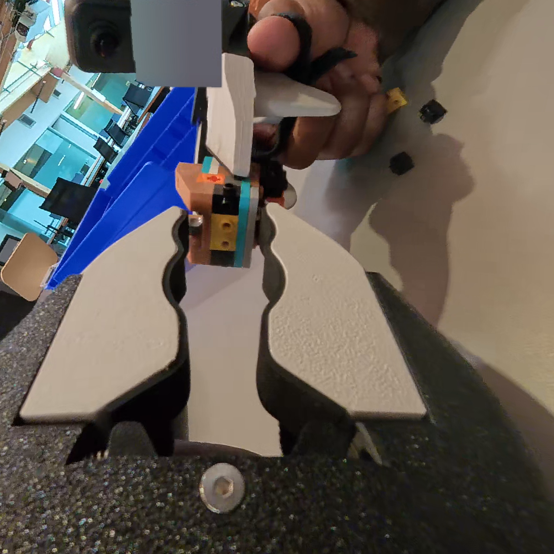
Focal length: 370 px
Q1. Find the depth of the spot at (254, 448).
A1. 20.9 centimetres

Q2. Between the spot at (254, 448) and the model at (222, 221), how far is it?
A2. 13.5 centimetres

Q3. Need the closer of the spot at (540, 324) and the spot at (398, 334) to the camera.
A3. the spot at (398, 334)

Q4. What depth would a depth sensor at the camera report for the model at (222, 221)?
A4. 13.2 centimetres

Q5. Give me the depth of the spot at (258, 419).
A5. 21.6 centimetres

